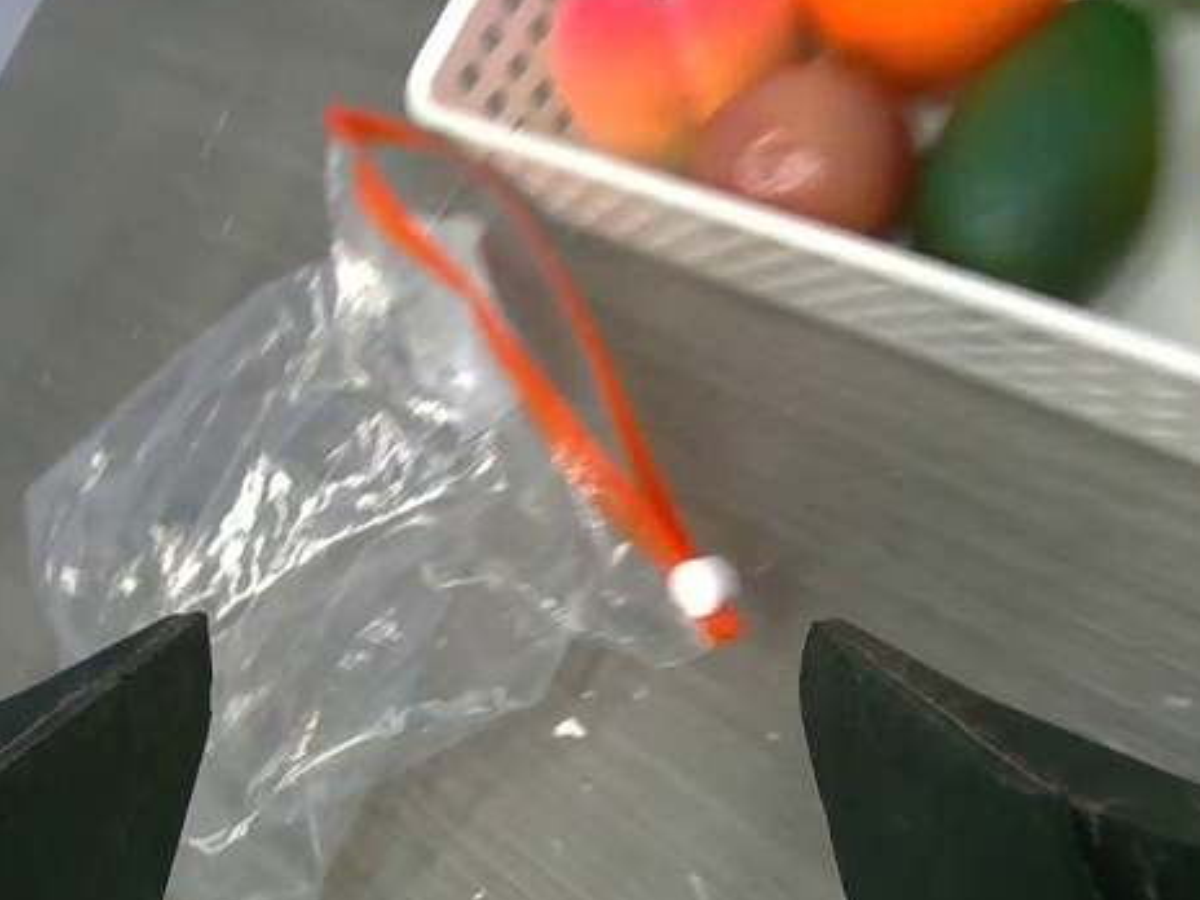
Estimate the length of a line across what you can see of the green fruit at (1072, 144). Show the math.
Real span ≈ 5.0 cm
Edges: (957, 104), (1155, 173)
Span in pixels = √((1155 − 957)² + (173 − 104)²) = 210 px
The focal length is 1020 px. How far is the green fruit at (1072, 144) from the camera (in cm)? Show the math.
Depth = focal length × real span ÷ span in pixels = 1020 × 5.0 ÷ 210 = 24.3 cm
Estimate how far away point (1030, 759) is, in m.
0.09
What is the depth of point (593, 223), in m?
0.36
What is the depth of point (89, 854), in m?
0.11
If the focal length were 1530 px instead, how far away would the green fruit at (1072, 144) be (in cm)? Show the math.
Depth = focal length × real span ÷ span in pixels = 1530 × 5.0 ÷ 210 = 36.4 cm
